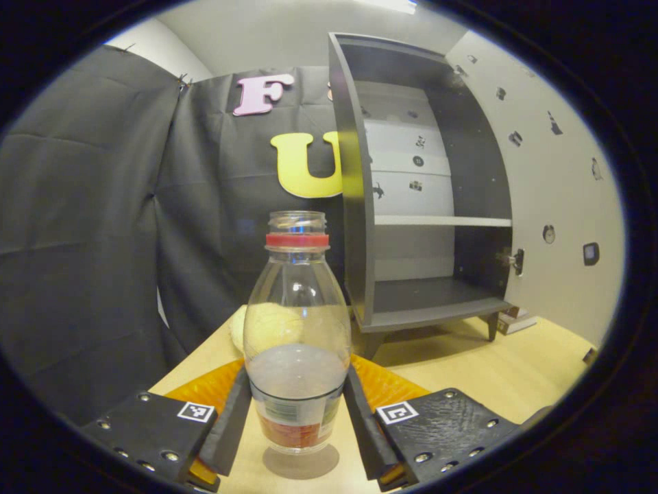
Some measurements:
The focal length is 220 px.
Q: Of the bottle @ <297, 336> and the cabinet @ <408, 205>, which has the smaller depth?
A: the bottle
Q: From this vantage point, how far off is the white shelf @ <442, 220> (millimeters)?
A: roughly 399 mm
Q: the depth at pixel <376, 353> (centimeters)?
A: roughly 50.4 cm
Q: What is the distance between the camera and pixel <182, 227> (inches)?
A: roughly 30.6 in
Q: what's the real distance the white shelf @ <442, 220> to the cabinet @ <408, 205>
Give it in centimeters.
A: roughly 31.1 cm
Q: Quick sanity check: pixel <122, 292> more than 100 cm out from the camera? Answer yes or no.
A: no
